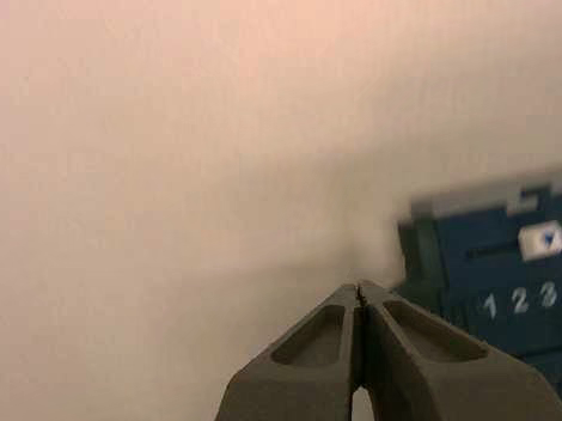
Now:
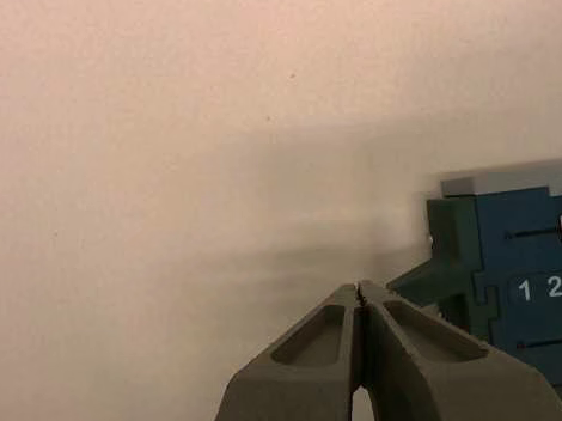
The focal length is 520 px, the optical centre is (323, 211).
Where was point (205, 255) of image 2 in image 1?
[185, 289]
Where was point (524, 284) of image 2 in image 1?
[489, 298]
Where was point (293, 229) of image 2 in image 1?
[269, 257]
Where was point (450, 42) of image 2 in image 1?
[409, 66]
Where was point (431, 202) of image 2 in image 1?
[399, 224]
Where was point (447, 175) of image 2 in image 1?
[417, 195]
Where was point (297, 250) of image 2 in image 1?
[274, 278]
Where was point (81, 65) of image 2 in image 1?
[56, 113]
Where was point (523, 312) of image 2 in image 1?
[489, 327]
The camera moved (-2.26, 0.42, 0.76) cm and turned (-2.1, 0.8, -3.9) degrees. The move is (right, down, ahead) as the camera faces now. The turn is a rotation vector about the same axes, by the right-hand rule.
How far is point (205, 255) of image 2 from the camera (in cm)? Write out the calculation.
Match in image 1: (185, 289)
Lens distortion: small
Without the rotation = (185, 289) rotated by (2.1, -0.8, 3.9) degrees = (173, 260)
Parallax in x = 173 − 205 = -32 px
Pixels from centre = 173 − 323 = -150 px
Depth = (focal length × move right − pixels from centre × move ahead) ÷ parallax = (520 × (-2.26) − (-150) × 0.76) ÷ (-32) = (-1175.2 − (-114)) ÷ (-32) = -1061.2 ÷ (-32) = 33.2 cm
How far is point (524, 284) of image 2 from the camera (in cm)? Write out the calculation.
Match in image 1: (489, 298)
Lens distortion: small
Without the rotation = (489, 298) rotated by (2.1, -0.8, 3.9) degrees = (475, 289)
Parallax in x = 475 − 524 = -49 px
Pixels from centre = 475 − 323 = 152 px
Depth = (focal length × move right − pixels from centre × move ahead) ÷ parallax = (520 × (-2.26) − 152 × 0.76) ÷ (-49) = (-1175.2 − 115.52) ÷ (-49) = -1290.72 ÷ (-49) = 26.3 cm
